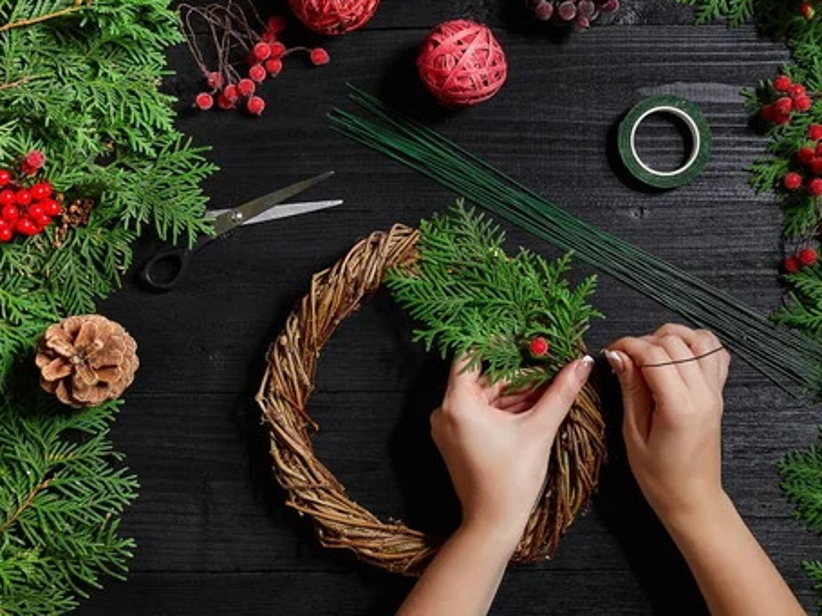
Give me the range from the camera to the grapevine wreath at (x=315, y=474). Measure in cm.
Depth: 97 cm.
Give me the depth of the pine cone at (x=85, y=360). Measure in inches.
It's about 38 in away.
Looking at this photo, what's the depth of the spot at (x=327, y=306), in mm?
974 mm from the camera.
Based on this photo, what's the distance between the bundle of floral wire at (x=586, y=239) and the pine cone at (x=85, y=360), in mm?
Estimated: 334 mm.
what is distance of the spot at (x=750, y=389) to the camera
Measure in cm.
It's roughly 101 cm from the lens.
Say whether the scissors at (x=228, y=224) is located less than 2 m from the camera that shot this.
yes
